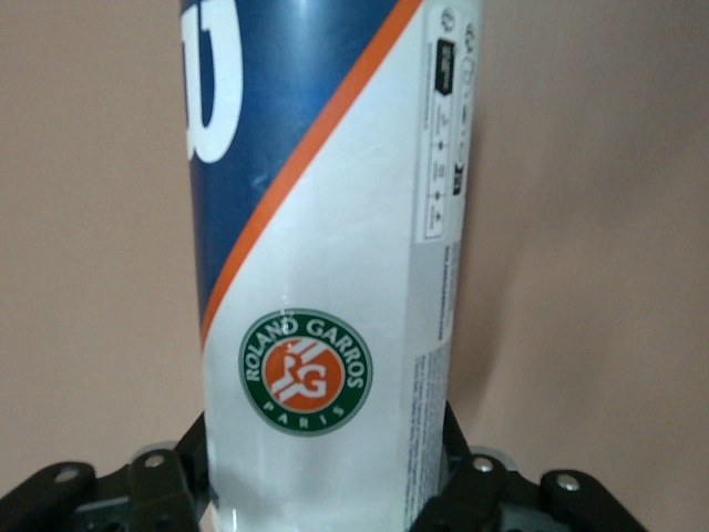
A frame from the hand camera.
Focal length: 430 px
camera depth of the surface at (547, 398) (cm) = 20.1
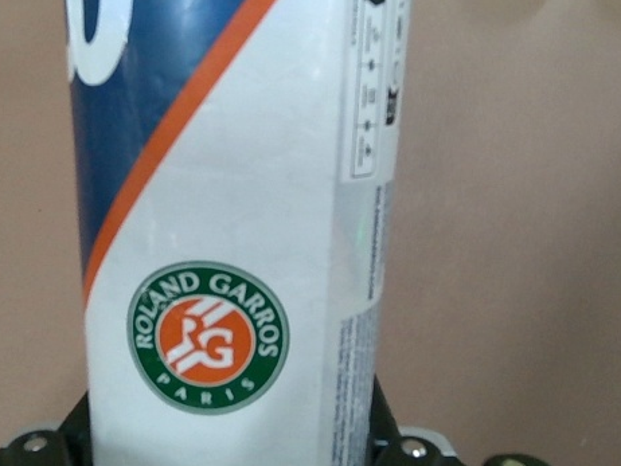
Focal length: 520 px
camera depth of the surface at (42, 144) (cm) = 29.7
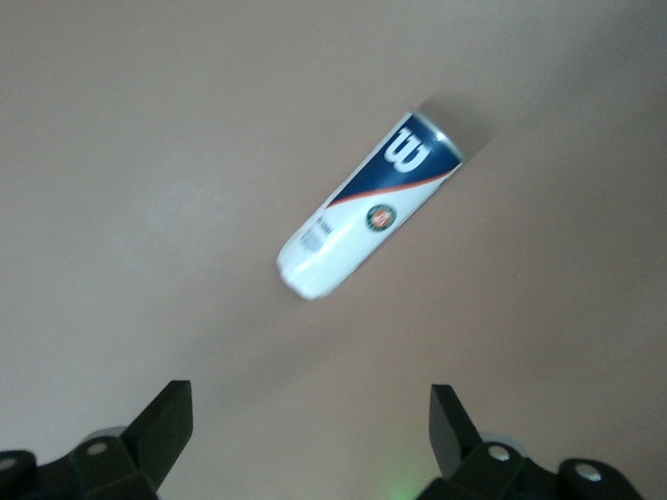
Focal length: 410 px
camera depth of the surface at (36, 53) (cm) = 43.1
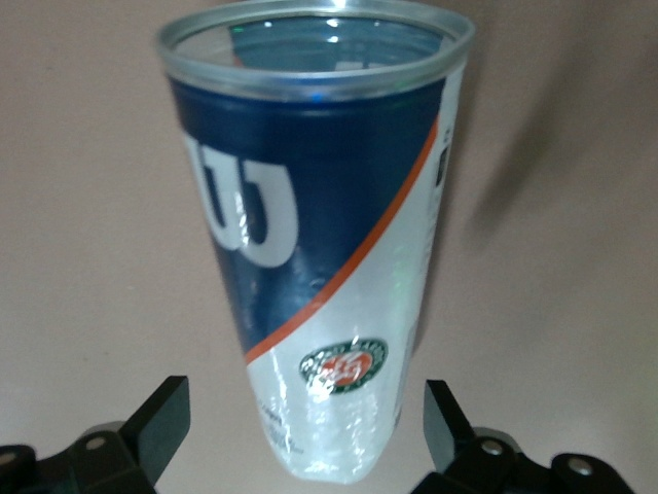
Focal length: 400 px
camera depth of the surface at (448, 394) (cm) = 13.5
